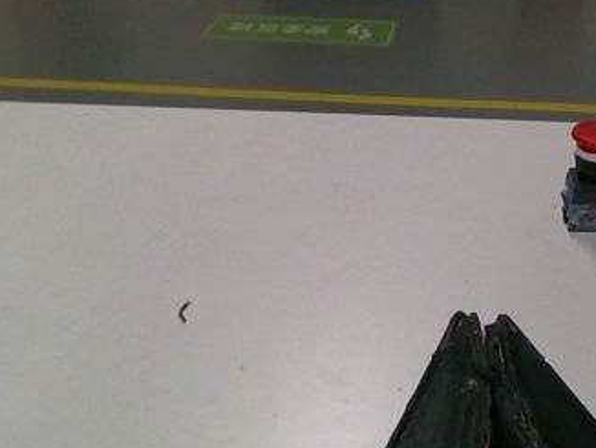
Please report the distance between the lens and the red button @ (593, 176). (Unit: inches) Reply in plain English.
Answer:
From where the picture was taken, the red button @ (593, 176) is about 18.6 inches away.
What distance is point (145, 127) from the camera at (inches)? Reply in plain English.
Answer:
Point (145, 127) is at a depth of 26.6 inches.
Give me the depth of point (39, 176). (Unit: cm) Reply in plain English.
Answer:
Point (39, 176) has a depth from the camera of 61.9 centimetres.
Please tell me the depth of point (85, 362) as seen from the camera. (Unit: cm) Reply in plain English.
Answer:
The range from the camera to point (85, 362) is 44.0 centimetres.
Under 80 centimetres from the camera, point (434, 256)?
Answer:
Yes
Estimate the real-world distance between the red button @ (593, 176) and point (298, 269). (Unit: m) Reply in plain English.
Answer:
Point (298, 269) lies at a distance from the red button @ (593, 176) of about 0.209 metres.
